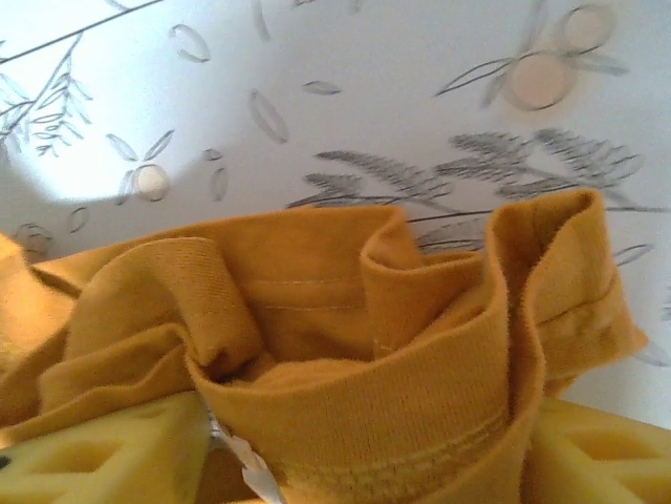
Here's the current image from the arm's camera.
### What's the distance to point (239,184) from the camera position?
A: 5.5 inches
B: 3.8 inches
B

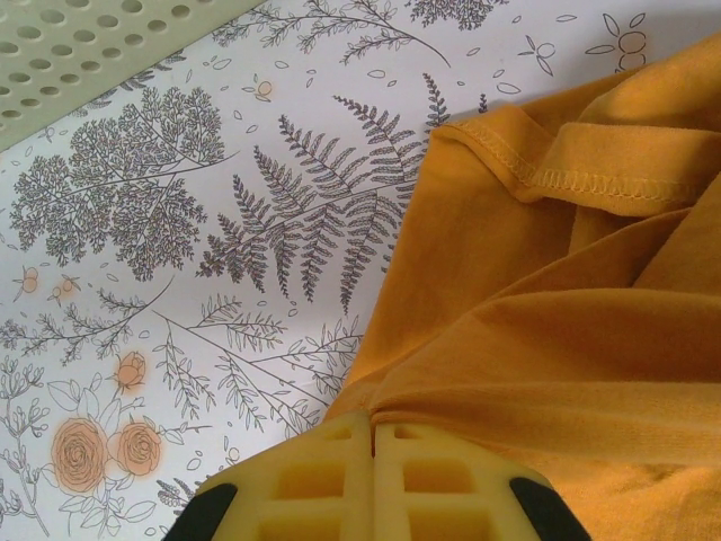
### What's the distance to point (273,338) from the camera position?
A: 3.8 inches
B: 8.1 inches
B

